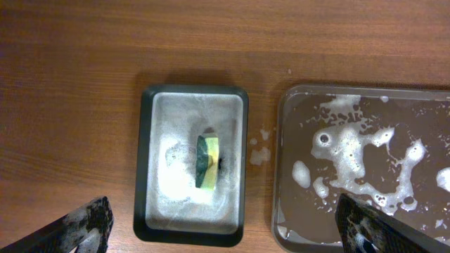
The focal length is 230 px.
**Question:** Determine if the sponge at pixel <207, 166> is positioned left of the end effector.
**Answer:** Yes.

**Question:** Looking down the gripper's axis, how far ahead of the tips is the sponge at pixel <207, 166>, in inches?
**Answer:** 9.5

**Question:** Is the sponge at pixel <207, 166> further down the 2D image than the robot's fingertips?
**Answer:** No.

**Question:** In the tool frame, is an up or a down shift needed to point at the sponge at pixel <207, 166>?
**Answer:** down

